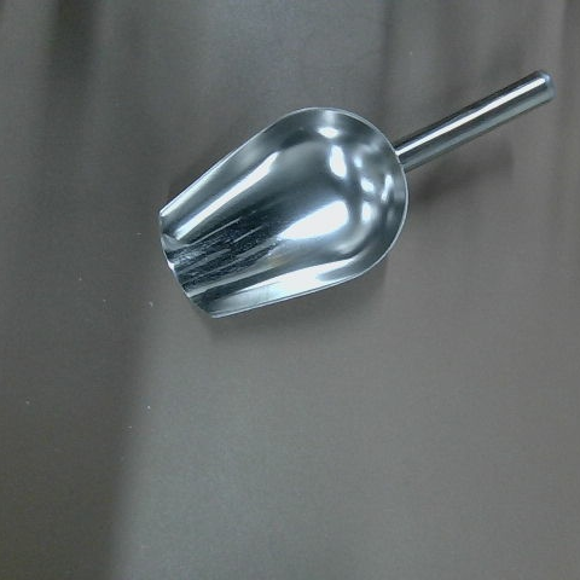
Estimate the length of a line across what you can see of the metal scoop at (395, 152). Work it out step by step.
Physical size ≈ 23.8 cm
Edges: (177, 281), (530, 73)
Size in the image = √((530 - 177)² + (281 - 73)²) = 410 px
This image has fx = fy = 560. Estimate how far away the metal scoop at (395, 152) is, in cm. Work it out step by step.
Distance = focal length · physical size / size in the image = 560 · 23.8 / 410 = 32.5 cm
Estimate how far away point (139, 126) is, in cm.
33.5
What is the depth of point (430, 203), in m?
0.36
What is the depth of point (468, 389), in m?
0.36
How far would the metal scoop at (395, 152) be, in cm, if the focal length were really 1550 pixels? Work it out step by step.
Distance = focal length · physical size / size in the image = 1550 · 23.8 / 410 = 90.0 cm
